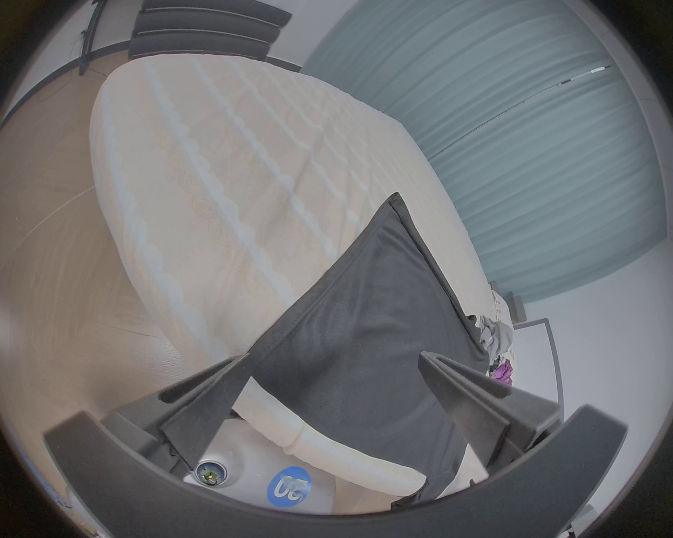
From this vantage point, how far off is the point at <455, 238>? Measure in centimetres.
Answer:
The point at <455, 238> sits about 69.5 cm away.
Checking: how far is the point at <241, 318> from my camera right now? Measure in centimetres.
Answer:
Somewhere near 12.9 cm.
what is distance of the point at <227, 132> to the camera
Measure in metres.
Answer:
It's about 0.159 m away.
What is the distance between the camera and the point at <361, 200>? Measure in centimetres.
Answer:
28.0 cm, roughly.
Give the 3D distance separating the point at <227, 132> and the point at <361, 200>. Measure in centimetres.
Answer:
About 21.2 cm, straight-line.
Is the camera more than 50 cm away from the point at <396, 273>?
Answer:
No.
